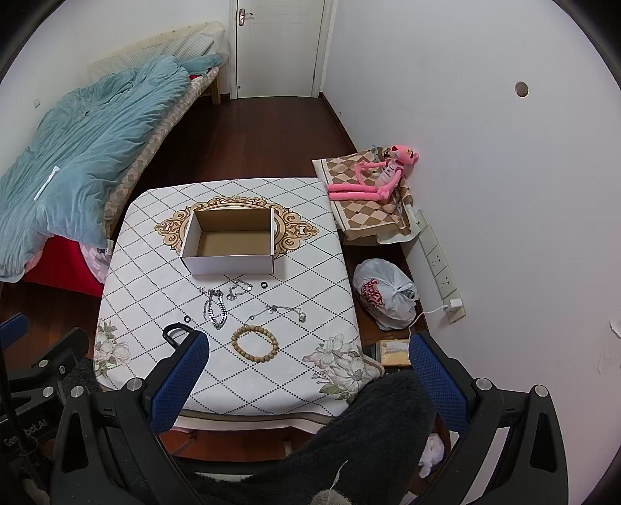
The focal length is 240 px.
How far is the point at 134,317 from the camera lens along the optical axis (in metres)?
0.398

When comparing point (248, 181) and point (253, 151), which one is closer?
point (248, 181)

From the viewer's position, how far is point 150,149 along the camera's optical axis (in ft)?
2.471

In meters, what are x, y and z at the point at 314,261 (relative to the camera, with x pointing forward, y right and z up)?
(0.516, 0.013, 0.007)

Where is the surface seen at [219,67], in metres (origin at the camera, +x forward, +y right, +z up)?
(1.441, -0.772, 1.703)

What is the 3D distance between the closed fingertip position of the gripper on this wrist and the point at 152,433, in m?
0.097

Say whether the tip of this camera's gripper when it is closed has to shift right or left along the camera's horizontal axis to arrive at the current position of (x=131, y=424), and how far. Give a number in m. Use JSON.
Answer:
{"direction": "left", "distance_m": 0.053}

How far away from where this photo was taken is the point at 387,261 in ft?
3.050

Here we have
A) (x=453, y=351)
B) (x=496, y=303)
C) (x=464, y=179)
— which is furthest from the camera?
(x=453, y=351)

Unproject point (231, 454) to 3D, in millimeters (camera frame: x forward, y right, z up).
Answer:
(599, -263, -651)

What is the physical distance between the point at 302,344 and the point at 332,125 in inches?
75.62

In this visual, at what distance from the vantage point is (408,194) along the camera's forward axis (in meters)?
0.895

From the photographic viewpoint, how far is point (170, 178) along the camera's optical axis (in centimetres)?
126.3

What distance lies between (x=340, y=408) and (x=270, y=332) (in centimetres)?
19.0

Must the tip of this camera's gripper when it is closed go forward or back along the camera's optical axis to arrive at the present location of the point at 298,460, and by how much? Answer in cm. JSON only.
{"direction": "forward", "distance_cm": 13.9}

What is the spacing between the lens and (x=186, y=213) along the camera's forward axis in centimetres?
55.3

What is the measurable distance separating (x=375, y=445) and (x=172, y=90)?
5.075ft

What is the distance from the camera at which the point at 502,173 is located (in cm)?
43.8

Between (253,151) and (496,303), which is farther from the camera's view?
(253,151)

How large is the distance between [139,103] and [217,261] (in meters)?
1.006

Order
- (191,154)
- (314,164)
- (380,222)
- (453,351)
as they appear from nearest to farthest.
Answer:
1. (453,351)
2. (380,222)
3. (314,164)
4. (191,154)

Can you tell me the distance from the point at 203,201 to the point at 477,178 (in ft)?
2.536

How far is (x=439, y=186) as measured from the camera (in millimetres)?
714

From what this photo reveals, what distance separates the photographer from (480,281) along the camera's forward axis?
22.38 inches

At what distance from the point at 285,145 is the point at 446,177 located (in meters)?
1.190

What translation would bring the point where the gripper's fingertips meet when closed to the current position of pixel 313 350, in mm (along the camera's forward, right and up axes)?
(286, 8, -118)
